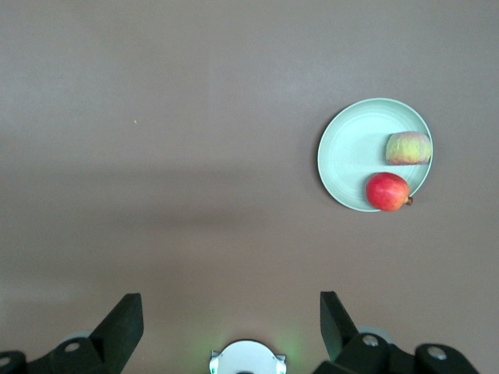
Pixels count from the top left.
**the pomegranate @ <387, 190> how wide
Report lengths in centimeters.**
I'd put it at 7.7 centimeters.

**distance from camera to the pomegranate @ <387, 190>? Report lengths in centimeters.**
Depth: 56.9 centimeters.

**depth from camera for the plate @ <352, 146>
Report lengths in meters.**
Roughly 0.612 meters from the viewpoint.

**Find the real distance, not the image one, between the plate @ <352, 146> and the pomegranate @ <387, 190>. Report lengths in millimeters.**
112 millimeters

